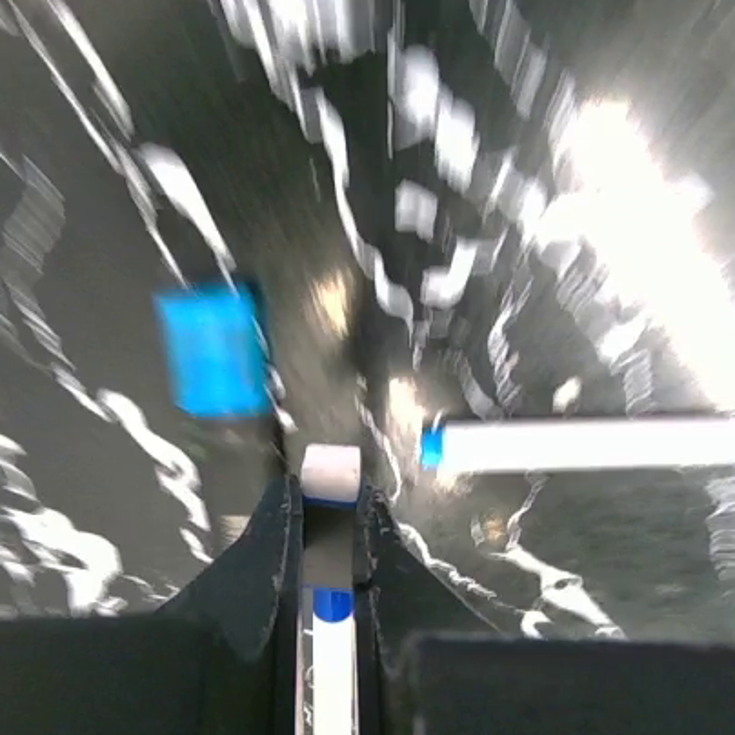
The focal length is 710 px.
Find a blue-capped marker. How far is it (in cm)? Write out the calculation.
Location: (652, 441)
Edges: (658, 415), (660, 468)
Span in the image = sqrt((660 - 658)**2 + (468 - 415)**2) = 53 px
Actual span ~ 1.6 cm
Distance from the camera = focal length * actual span / span in the image = 710 * 1.6 / 53 = 21.4 cm
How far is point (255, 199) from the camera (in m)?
0.204
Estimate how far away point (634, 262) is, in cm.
19.8
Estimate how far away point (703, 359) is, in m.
0.205
